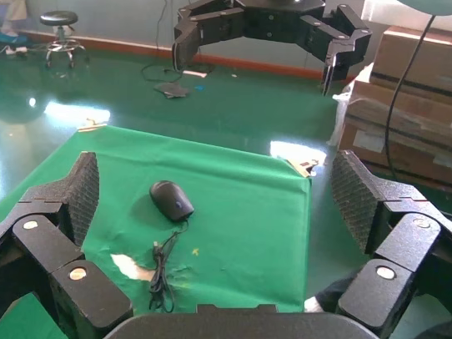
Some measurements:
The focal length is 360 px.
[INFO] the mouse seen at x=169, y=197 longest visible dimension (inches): 3
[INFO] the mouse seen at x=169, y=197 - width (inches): 2
